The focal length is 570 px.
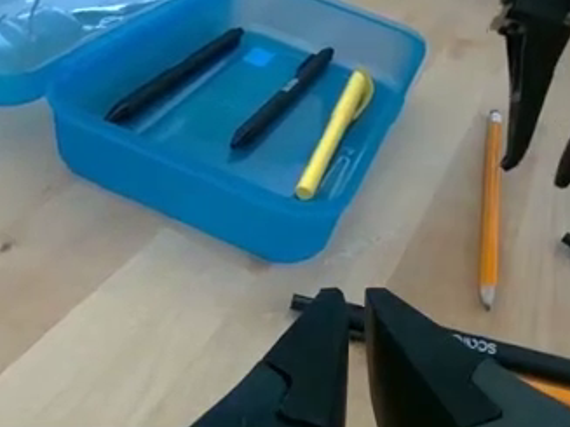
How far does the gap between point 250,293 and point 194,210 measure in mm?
41

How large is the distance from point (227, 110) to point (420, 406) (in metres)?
0.257

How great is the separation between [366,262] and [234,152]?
8.8 centimetres

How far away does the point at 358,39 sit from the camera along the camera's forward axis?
1.197 feet

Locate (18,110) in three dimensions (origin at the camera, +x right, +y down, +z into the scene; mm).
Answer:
(-128, -49, 272)

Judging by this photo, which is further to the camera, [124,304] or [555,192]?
[555,192]

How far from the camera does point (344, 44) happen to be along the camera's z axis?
0.369 metres

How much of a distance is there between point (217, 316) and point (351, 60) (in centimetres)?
22.3

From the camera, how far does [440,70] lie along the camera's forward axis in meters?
0.413

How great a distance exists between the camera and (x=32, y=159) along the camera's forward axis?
250mm

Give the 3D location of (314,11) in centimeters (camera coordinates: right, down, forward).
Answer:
(1.9, -13.2, 36.8)

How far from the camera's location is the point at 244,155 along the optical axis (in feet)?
0.934

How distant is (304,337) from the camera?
3.22 inches

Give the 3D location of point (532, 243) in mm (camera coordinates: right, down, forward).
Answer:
(127, 15, 286)

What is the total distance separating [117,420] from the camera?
172 mm

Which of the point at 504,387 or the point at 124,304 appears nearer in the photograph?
the point at 504,387

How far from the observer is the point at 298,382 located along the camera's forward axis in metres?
0.068

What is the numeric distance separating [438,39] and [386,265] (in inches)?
10.77

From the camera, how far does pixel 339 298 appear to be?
99mm

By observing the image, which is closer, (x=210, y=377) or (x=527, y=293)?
(x=210, y=377)

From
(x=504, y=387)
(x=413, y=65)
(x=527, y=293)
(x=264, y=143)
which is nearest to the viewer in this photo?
(x=504, y=387)

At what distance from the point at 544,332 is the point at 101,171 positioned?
0.661 ft

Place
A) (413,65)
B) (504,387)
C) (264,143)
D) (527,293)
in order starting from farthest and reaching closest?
(413,65) → (264,143) → (527,293) → (504,387)
